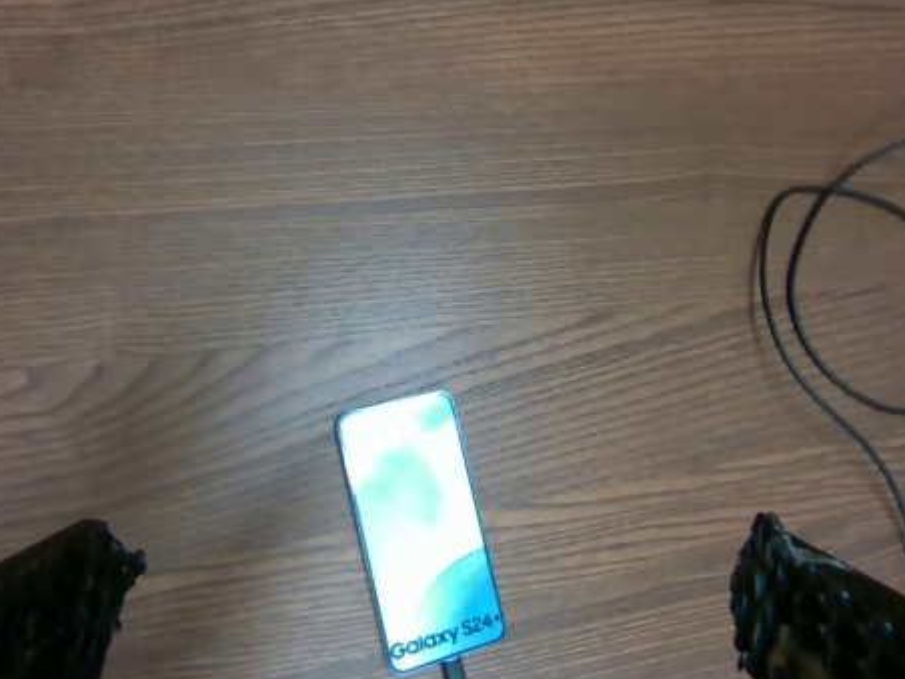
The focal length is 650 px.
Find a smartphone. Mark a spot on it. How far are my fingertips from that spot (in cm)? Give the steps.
Where the fingertips would meet: at (430, 558), depth ≈ 9.5 cm
Smartphone: at (433, 587), depth ≈ 39.6 cm
Forward = object depth − fingertip depth = 39.6 − 9.5 = 30.1 cm
Right of the fingertips ≈ -0.1 cm
Down from the fingertips ≈ 12.4 cm
Total distance = √(forward² + right² + down²) = √(30.1² + (-0.1)² + 12.4²) = 32.6 cm
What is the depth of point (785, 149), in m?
0.535
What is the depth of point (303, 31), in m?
0.446
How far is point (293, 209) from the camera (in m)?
0.423
